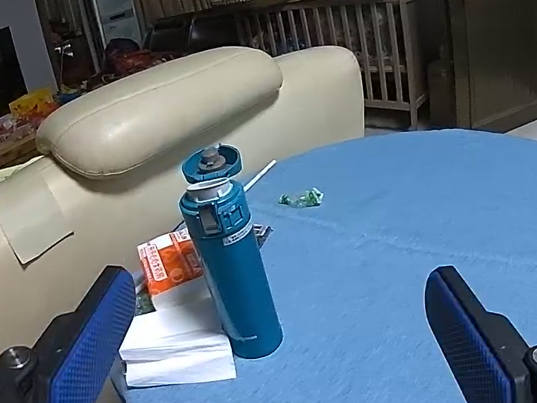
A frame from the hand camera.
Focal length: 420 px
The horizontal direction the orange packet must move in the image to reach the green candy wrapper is right.
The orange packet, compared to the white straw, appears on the left side in the image.
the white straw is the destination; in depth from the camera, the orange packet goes farther
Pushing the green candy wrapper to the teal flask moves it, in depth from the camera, closer
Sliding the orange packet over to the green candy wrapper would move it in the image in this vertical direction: up.
